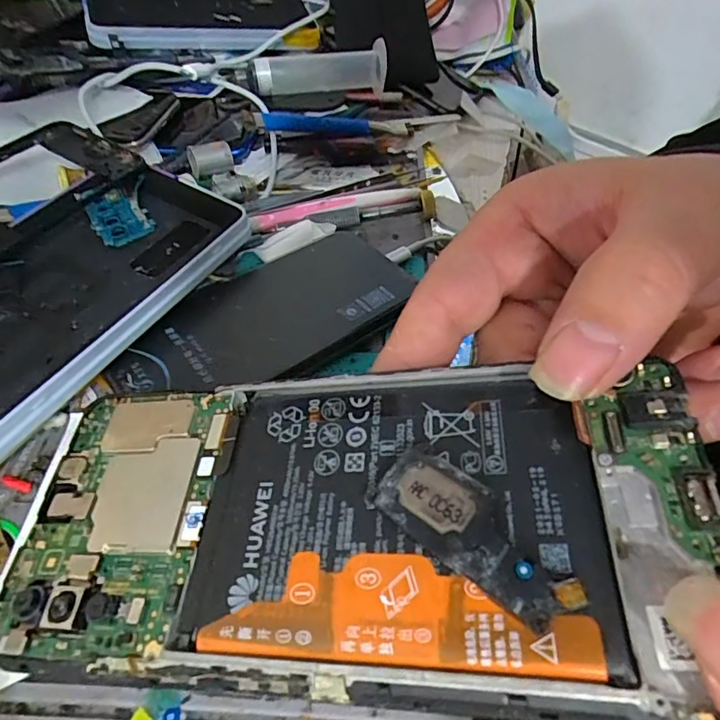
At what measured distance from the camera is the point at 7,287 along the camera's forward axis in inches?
9.26

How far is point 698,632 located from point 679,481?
0.03 meters

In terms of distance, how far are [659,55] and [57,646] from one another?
1.16 m

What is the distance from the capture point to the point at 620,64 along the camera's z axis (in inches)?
35.45

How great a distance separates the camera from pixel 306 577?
0.342 ft

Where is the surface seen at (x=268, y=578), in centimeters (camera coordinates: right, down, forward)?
(-2.0, 4.7, 10.6)

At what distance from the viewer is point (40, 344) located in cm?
22.0

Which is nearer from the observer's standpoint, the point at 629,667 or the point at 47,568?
the point at 629,667

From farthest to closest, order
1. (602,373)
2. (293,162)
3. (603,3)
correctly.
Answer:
(603,3)
(293,162)
(602,373)

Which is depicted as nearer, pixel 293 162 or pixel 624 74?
pixel 293 162

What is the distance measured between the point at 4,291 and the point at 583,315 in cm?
25.2

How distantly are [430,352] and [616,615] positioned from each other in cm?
7.6

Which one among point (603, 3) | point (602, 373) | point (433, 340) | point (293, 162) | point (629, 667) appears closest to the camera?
point (629, 667)

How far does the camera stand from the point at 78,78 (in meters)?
0.36

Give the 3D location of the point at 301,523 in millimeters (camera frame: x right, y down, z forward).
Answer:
(-13, 37, 112)

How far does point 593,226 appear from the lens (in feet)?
0.46

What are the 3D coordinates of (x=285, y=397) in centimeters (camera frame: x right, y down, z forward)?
(-2.0, 1.0, 13.4)

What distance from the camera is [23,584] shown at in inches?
4.83

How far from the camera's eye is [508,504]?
103 mm

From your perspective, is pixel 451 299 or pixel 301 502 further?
pixel 451 299

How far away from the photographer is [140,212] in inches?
10.59

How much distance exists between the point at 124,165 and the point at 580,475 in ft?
0.94

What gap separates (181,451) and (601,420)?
4.16 inches
